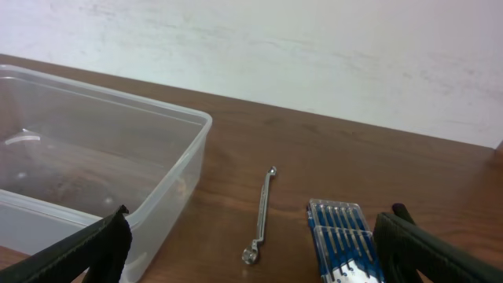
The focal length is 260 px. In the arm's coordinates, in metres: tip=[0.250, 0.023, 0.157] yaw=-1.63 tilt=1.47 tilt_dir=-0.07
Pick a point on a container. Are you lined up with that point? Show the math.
Container: pixel (102, 145)
Spot straight below the gripper: below the image
Offset right in the image ≈ -0.205 m
Offset up in the image ≈ 0.260 m
Image right, in the arm's axes = (cos(yaw), sin(yaw)) = (cos(-1.63), sin(-1.63)) = (-0.059, -0.998)
Image up, in the arm's axes = (-sin(yaw), cos(yaw)) = (0.998, -0.059)
Move = offset right × image right + offset up × image up = -0.205 × (-0.059, -0.998) + 0.260 × (0.998, -0.059) = (0.272, 0.189) m
Goal = tip + move = (0.250, 0.023) + (0.272, 0.189) = (0.522, 0.212) m
Length of the move = √(0.272² + 0.189²) = 0.331 m
Lined up (within 0.02 m)? 0.331 ≥ 0.02, so no
